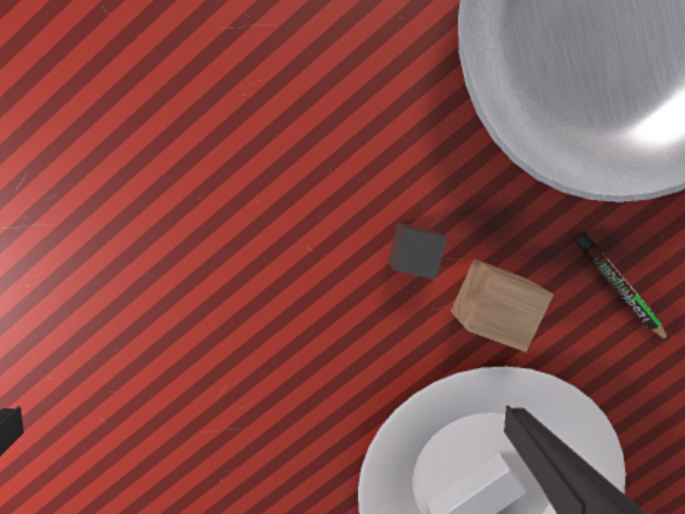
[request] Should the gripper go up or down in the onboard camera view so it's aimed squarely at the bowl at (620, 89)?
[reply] up
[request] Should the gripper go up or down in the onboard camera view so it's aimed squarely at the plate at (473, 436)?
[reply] down
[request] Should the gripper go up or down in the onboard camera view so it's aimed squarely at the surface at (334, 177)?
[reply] up
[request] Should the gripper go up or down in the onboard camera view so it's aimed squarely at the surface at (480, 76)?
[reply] up
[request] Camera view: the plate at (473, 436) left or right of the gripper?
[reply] right
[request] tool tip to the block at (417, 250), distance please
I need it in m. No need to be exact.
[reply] 0.18
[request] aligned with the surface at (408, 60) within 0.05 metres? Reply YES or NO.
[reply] NO.
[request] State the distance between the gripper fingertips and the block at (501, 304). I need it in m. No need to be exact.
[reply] 0.19
